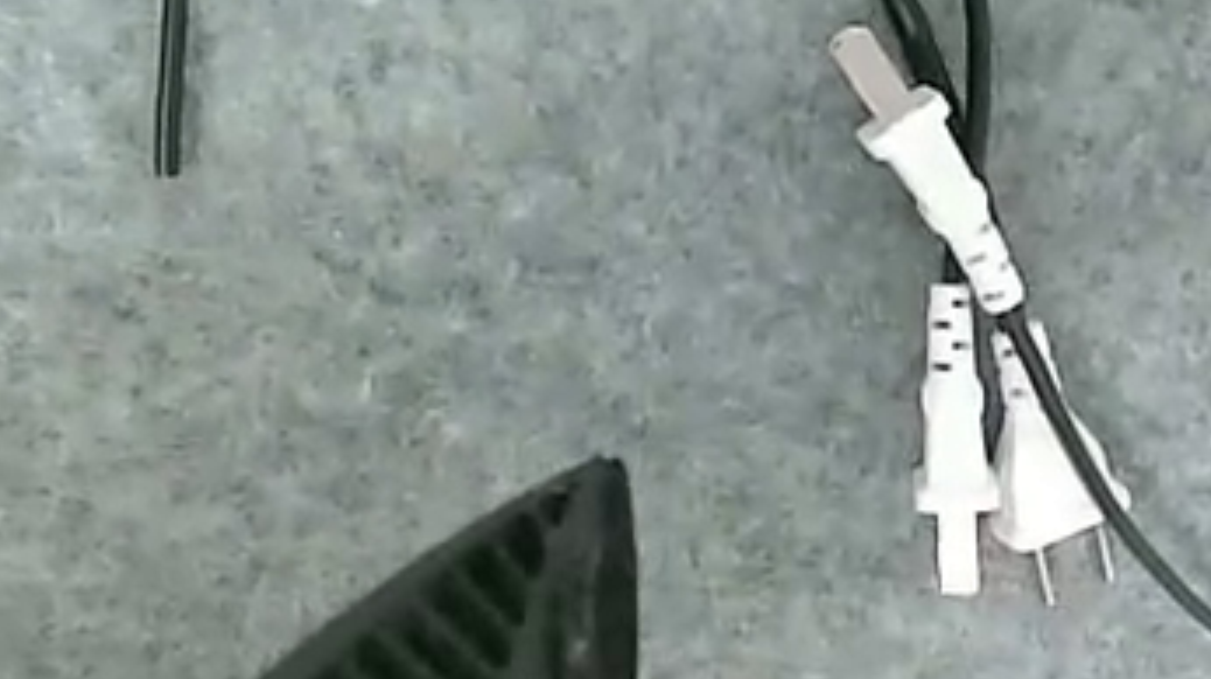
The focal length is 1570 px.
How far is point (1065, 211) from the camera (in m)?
0.288
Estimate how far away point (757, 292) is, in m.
0.274
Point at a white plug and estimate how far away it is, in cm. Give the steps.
Pixel: (957, 488)
Edges: (957, 285), (957, 593)
Size in the image = 593 - 285 = 308 px
Physical size ≈ 5.3 cm
Depth = focal length * physical size / size in the image = 1570 * 5.3 / 308 = 27.0 cm
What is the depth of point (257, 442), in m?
0.255
